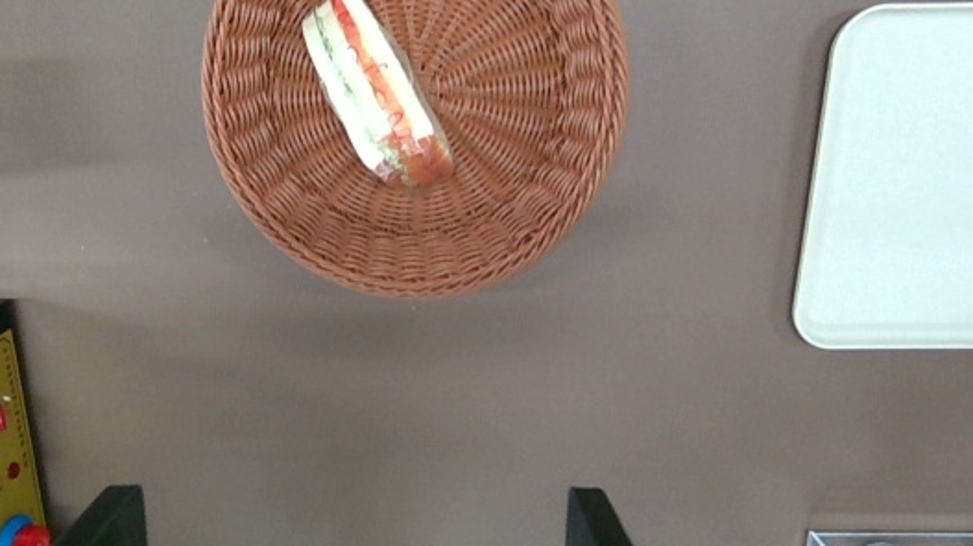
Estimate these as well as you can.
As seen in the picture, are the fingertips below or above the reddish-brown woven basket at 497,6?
below

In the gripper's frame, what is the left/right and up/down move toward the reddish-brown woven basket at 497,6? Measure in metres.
right 0.074 m, then up 0.180 m

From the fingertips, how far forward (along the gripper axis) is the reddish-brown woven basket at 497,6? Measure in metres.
0.383 m

